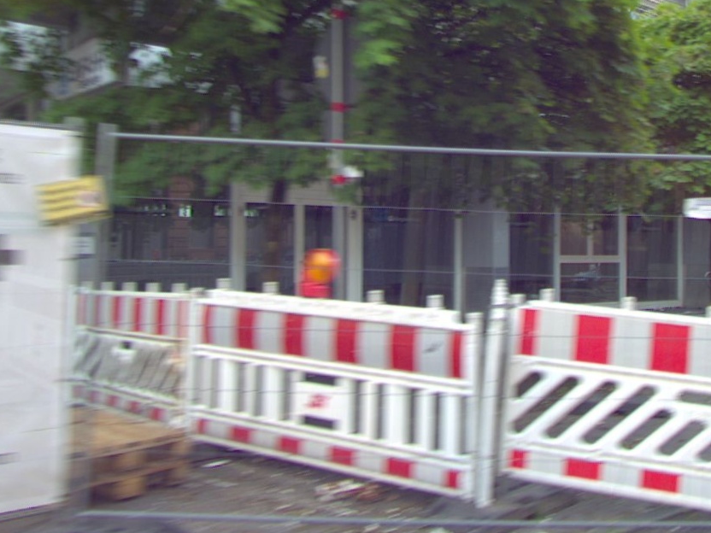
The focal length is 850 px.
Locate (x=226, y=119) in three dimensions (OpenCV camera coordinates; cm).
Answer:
(-116, -130, 775)

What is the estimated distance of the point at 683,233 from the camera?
1967 centimetres

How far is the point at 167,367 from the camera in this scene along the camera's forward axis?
605 cm

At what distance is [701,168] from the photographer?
8984 mm

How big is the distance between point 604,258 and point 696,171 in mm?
9225

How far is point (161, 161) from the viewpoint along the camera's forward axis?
6.53 m

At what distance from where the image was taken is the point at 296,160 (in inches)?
240

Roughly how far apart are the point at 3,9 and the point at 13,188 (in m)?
2.28

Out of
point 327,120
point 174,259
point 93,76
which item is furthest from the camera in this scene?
point 174,259

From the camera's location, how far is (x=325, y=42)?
6007mm

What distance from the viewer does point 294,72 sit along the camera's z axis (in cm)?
740

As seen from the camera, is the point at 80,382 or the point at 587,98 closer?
the point at 587,98

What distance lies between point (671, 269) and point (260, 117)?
1543 cm

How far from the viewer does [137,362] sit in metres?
6.59

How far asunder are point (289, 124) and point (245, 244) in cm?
629

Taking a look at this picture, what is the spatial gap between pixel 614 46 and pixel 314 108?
233 centimetres

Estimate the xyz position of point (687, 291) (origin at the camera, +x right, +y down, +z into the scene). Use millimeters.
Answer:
(7873, 572, 19755)

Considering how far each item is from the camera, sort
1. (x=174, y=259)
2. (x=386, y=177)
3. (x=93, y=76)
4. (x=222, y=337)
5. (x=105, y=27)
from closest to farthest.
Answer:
1. (x=222, y=337)
2. (x=386, y=177)
3. (x=105, y=27)
4. (x=93, y=76)
5. (x=174, y=259)

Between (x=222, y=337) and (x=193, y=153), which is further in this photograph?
(x=193, y=153)

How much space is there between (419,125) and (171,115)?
6.61 ft

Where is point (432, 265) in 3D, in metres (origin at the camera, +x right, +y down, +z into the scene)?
(1.42, -0.02, 15.40)

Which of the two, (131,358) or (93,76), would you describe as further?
(93,76)

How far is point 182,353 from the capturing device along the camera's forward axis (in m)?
5.89
